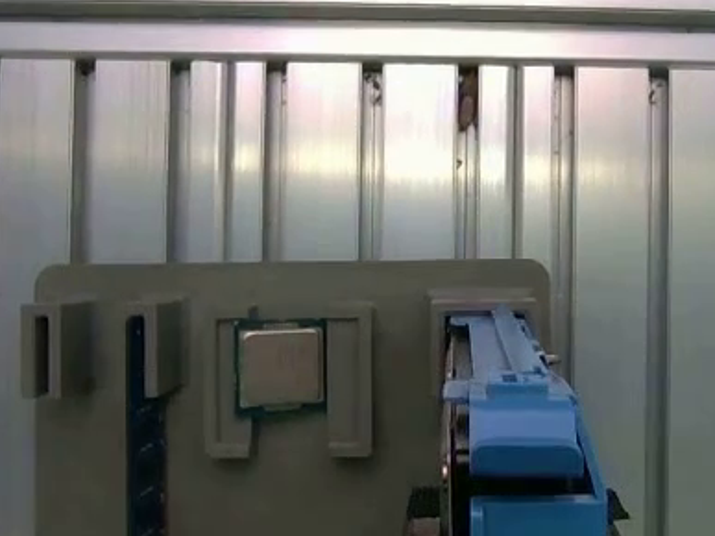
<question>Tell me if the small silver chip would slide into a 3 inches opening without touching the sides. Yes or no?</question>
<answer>Yes.</answer>
